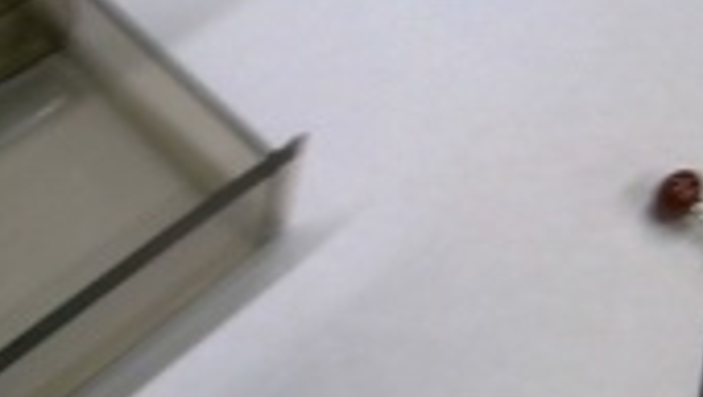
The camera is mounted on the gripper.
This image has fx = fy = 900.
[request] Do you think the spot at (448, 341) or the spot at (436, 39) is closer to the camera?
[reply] The spot at (448, 341)
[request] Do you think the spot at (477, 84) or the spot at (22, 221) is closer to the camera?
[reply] The spot at (22, 221)
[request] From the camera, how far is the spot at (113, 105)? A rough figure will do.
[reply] 7 inches
